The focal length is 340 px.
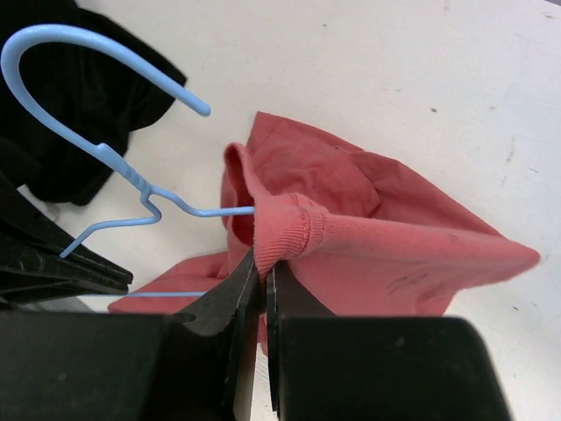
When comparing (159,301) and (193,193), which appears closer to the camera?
(159,301)

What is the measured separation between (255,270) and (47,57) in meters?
0.554

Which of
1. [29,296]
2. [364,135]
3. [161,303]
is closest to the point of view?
[29,296]

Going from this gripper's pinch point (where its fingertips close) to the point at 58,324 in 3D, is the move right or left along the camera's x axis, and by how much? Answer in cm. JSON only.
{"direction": "left", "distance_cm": 1.6}

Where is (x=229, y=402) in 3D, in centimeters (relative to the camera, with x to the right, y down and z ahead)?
(-0.9, 3.4, 6.2)

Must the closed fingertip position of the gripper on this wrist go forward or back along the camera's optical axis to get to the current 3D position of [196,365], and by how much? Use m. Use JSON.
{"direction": "back", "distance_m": 0.110}

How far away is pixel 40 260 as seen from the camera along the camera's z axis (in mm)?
215

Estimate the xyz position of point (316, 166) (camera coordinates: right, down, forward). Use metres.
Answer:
(0.044, -0.061, 0.423)

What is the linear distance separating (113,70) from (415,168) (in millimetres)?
457

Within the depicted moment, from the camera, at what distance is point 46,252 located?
22.3 cm

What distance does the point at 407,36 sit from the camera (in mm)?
490

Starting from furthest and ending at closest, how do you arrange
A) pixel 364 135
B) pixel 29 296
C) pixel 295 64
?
pixel 295 64 > pixel 364 135 > pixel 29 296

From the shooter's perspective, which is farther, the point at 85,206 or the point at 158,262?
the point at 85,206

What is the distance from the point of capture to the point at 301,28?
518 mm

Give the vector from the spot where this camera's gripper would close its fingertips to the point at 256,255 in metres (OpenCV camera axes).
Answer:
(-0.003, -0.002, -0.025)

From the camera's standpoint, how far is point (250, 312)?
7.9 cm

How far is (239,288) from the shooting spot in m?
0.096

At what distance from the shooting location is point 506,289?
1.323 feet

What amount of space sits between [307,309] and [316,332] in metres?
0.049

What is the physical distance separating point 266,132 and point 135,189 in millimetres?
210

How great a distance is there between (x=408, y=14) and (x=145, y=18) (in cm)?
42.0

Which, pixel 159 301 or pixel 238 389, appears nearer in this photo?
pixel 238 389

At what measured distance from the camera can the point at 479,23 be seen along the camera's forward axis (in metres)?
0.478

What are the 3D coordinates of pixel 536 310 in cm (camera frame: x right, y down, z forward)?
(29.6, 11.1, 39.4)

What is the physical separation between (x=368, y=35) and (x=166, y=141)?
1.102 ft

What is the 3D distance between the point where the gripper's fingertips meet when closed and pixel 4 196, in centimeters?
16.4

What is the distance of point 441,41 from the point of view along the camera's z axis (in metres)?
0.480
